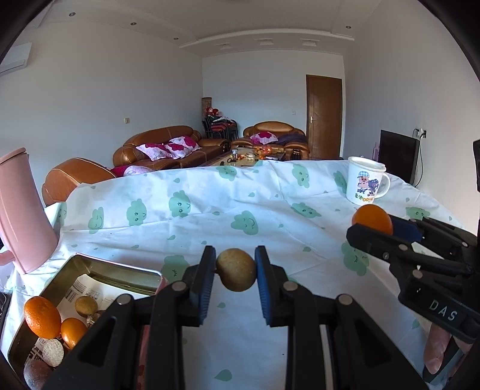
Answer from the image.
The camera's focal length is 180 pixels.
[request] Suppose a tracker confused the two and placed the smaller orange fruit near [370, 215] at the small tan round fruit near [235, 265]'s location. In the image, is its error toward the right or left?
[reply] left
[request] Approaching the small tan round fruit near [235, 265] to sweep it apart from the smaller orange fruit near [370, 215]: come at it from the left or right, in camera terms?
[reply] right
